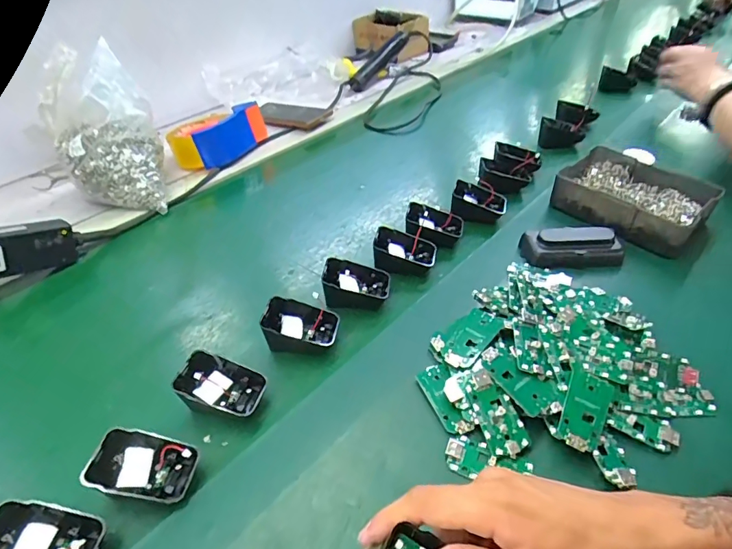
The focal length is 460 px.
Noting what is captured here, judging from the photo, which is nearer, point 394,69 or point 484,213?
point 484,213

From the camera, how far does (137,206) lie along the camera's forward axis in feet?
2.100

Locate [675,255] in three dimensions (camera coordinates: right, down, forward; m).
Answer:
(0.353, -0.022, 0.513)

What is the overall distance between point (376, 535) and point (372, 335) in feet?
0.722

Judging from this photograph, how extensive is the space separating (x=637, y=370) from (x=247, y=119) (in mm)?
652

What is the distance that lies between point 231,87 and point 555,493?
89.4cm

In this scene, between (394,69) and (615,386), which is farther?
(394,69)

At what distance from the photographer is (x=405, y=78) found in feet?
3.364

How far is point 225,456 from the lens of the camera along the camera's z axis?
0.362 metres

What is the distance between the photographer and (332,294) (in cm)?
46.3

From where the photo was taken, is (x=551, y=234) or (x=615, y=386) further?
(x=551, y=234)

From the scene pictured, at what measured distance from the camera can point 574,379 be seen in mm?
369

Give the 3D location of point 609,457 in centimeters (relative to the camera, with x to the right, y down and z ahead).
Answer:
(18.1, 13.6, 33.6)

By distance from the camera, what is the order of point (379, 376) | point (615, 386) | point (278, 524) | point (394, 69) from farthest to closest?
point (394, 69)
point (379, 376)
point (615, 386)
point (278, 524)

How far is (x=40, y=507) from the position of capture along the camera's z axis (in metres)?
0.310

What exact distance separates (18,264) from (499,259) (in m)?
0.541

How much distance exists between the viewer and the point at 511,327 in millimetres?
405

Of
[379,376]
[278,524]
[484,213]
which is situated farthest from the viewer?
[484,213]

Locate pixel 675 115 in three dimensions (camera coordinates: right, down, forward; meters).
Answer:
(0.539, -0.276, 0.785)

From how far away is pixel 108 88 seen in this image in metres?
0.550

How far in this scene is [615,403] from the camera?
14.33 inches

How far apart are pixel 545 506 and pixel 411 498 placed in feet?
0.226

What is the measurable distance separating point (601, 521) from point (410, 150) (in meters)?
0.727
